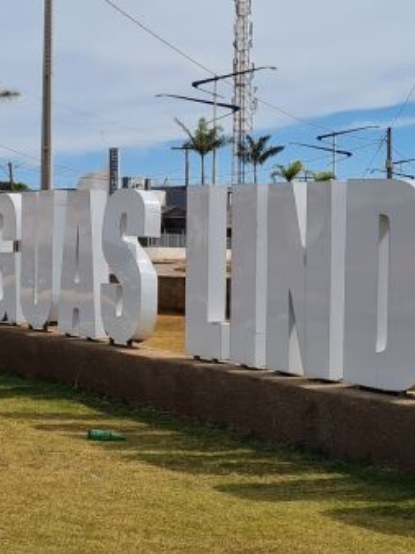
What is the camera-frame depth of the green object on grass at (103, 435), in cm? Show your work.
Opposite edges: (85, 434), (125, 437)
Actual size parallel to the image plane ≈ 32.2 cm
Size in the image = √((125 − 85)² + (437 − 434)²) = 40 px
Focal length ≈ 1140 px
Distance from the camera = focal length × actual size / size in the image = 1140 × 32.2 / 40 = 917.7 cm
